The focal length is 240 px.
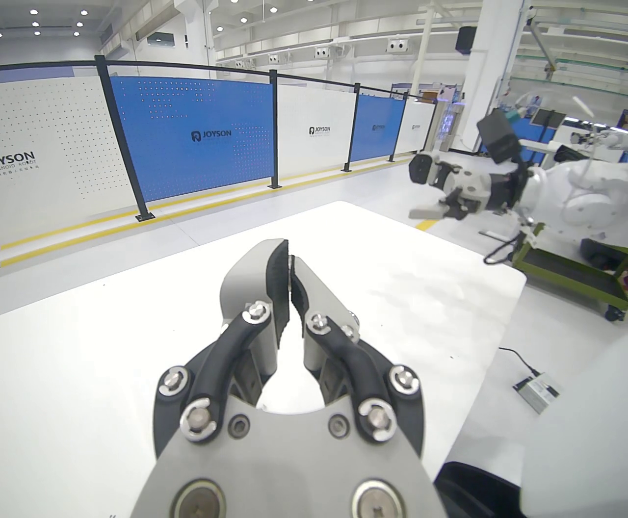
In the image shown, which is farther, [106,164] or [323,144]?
[323,144]

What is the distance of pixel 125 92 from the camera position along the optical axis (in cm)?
155.2

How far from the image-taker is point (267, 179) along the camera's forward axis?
2.833 m

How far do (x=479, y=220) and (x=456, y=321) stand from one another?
2696 millimetres

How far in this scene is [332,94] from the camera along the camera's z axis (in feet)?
9.353

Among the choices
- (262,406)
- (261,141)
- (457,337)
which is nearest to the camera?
(262,406)

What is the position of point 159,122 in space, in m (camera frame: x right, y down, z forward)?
(-1.080, -1.093, 1.778)

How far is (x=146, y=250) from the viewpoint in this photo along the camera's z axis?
1.619m

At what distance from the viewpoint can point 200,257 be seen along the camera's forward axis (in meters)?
0.536

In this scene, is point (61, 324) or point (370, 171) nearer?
point (61, 324)

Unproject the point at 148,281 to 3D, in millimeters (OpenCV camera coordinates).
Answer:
(-296, 40, 460)

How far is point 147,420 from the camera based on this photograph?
10.38 inches

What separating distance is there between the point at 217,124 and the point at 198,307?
7.243 ft

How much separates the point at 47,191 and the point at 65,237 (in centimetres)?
34.2

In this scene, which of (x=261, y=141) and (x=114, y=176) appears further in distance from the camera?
(x=261, y=141)

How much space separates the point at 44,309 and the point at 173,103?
2.009m

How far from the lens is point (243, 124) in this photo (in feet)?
7.396

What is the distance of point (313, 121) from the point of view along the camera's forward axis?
2851 millimetres

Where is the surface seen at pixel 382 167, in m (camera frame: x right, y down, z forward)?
(1.444, -1.581, 3.895)

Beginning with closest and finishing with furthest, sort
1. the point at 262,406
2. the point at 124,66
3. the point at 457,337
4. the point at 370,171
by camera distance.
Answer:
the point at 262,406, the point at 457,337, the point at 124,66, the point at 370,171

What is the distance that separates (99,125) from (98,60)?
1.353 ft

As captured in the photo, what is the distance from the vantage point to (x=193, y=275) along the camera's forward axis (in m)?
0.483

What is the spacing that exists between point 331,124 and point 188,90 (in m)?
1.886
